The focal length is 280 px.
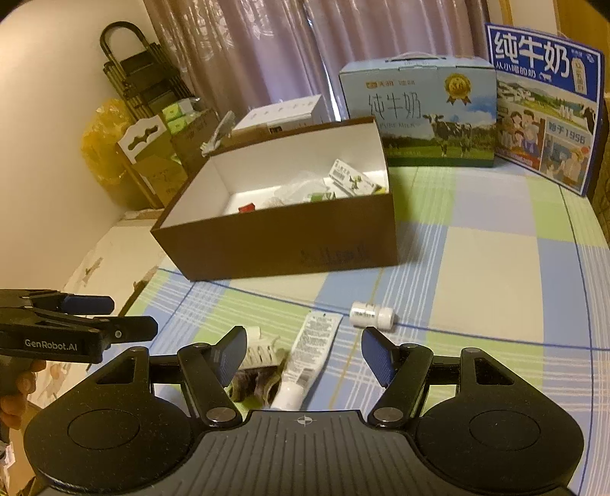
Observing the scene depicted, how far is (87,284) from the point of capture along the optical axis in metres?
1.116

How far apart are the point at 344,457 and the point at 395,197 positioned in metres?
0.467

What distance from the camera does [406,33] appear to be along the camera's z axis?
93.5cm

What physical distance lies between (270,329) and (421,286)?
0.199 m

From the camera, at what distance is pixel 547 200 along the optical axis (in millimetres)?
352

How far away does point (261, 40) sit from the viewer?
1180mm

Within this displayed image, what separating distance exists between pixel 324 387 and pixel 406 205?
31.0 cm

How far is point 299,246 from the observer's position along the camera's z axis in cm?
36.2

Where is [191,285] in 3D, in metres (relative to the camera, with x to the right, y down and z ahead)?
(-0.192, 0.036, 0.457)

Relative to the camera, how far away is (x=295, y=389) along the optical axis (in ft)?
0.883

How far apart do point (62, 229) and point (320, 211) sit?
5.311 feet

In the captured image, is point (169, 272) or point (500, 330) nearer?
point (500, 330)

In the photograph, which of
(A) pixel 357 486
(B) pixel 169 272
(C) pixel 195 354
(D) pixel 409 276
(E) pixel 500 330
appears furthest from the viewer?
(B) pixel 169 272

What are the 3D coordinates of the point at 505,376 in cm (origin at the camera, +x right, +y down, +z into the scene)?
(6.0, 3.3, 6.5)

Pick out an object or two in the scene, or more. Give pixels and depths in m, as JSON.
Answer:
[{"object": "white tube", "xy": [305, 359], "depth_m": 0.304}, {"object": "small white bottle", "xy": [372, 315], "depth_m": 0.305}]

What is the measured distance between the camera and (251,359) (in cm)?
28.8

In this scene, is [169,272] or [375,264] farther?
[169,272]

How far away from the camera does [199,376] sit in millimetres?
74
